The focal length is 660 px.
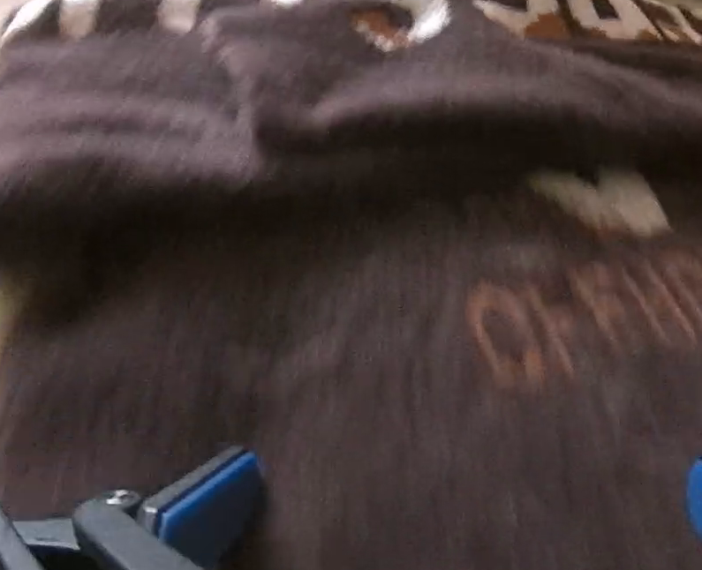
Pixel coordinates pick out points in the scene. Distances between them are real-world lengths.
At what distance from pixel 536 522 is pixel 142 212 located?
13.9 cm

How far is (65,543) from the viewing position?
91 mm

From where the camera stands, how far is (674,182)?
0.24 meters

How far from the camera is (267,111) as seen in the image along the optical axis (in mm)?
226

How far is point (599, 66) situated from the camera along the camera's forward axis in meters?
0.25

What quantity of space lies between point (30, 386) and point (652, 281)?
186 mm

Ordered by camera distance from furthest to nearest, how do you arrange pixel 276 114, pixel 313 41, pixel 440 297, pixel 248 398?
pixel 313 41
pixel 276 114
pixel 440 297
pixel 248 398

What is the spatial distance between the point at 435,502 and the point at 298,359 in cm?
5.1

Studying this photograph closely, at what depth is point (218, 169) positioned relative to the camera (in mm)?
200

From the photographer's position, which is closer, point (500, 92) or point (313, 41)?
point (500, 92)

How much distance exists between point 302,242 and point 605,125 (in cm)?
12.0

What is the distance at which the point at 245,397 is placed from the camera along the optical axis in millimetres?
160

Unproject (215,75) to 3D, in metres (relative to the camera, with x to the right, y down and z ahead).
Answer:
(-0.057, -0.083, 0.253)

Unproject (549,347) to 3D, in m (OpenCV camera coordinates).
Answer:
(0.055, 0.017, 0.176)

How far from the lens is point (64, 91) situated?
22.9cm

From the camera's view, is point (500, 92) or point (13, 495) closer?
point (13, 495)

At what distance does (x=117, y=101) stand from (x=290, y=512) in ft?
0.52

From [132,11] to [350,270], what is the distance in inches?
7.26

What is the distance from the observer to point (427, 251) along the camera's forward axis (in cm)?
20.1

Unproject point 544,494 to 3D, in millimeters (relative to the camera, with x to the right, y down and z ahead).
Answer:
(44, 49, 144)

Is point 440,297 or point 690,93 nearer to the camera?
point 440,297

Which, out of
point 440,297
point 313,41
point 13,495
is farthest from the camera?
point 313,41

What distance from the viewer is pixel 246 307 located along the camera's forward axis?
0.592ft
